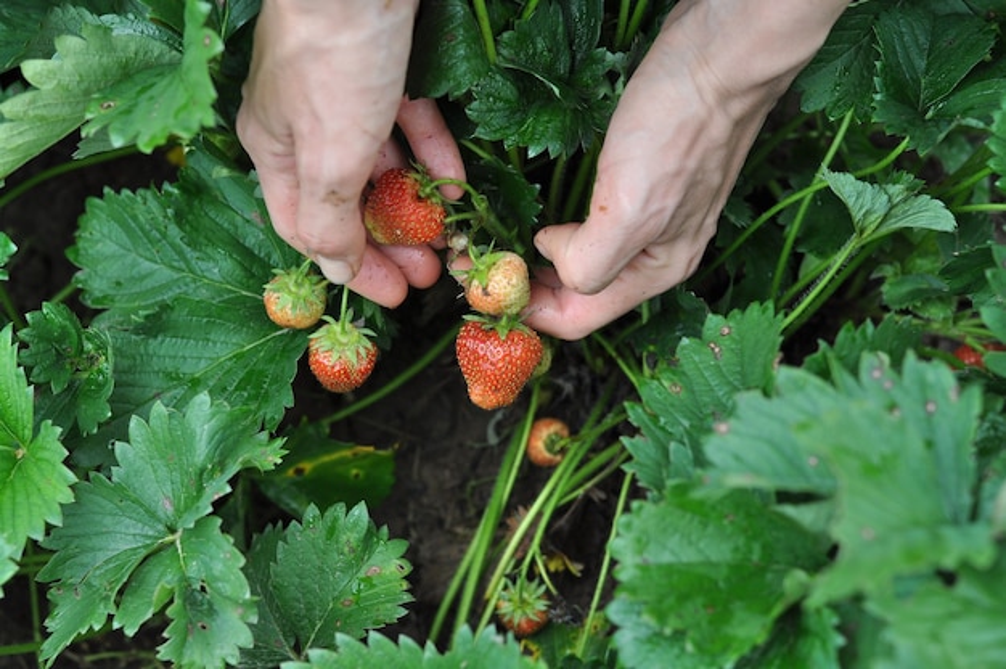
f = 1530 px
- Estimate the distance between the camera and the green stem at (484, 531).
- 63.9 centimetres
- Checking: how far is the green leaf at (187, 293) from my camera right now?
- 60.3 centimetres
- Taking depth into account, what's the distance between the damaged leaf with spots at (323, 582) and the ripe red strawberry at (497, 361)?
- 10.4 centimetres
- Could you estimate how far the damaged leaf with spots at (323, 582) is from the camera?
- 56.3 centimetres
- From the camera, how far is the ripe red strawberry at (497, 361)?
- 54.9 centimetres
